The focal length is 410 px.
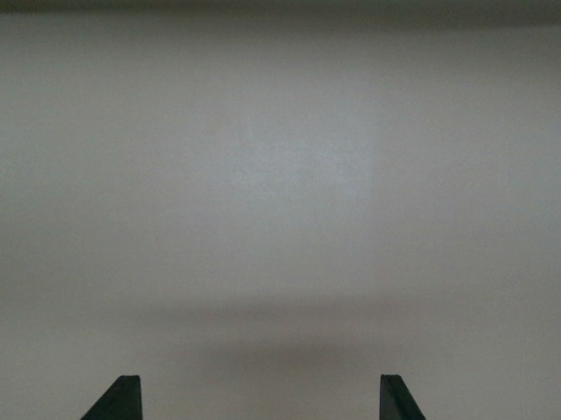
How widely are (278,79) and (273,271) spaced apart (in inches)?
11.31

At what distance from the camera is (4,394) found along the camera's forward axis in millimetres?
604

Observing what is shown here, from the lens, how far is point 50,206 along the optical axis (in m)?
0.61

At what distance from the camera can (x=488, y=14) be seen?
24.33 inches

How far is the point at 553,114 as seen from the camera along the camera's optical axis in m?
0.61

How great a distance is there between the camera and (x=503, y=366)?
596 mm

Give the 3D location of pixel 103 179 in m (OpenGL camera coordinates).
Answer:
(-0.267, 0.046, -0.615)

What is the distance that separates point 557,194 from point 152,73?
0.64 metres

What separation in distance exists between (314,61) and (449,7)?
0.22m

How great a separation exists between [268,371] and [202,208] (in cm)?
26.5

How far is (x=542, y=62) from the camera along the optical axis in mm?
614

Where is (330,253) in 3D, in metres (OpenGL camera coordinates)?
(0.075, -0.066, -0.606)

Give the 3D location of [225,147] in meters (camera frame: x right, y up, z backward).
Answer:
(-0.082, 0.093, -0.614)

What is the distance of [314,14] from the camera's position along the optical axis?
621 millimetres

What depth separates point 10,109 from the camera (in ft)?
2.03

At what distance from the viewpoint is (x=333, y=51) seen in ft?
2.03

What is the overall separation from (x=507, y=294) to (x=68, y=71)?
743 millimetres

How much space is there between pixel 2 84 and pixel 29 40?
7.8cm
